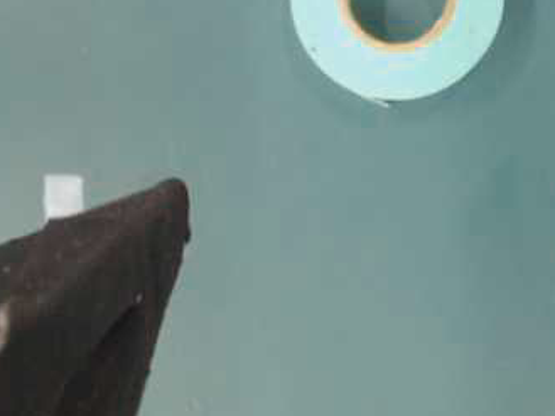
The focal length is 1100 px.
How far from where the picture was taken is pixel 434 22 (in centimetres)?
27.9

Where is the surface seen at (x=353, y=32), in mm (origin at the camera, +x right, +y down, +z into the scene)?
(19, -44, 272)

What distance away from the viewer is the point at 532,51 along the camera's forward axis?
27.7 cm

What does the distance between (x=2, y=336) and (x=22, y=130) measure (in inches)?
8.46

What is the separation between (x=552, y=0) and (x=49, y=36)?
0.132m

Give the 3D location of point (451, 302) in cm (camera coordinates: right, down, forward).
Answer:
(4.6, 2.5, 28.8)

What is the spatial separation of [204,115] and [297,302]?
55mm

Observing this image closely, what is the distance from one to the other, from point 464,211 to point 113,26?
0.105 metres

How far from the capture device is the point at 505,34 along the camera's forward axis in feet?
0.910

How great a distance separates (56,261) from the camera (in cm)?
11.2

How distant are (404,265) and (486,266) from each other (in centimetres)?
2.2

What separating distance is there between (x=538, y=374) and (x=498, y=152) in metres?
0.060

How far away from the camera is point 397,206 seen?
0.940 ft

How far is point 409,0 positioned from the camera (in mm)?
280

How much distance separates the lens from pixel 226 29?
0.288m

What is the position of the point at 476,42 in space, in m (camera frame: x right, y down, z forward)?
(0.049, -0.041, 0.267)

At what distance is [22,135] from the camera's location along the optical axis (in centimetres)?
29.9

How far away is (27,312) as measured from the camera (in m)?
0.097
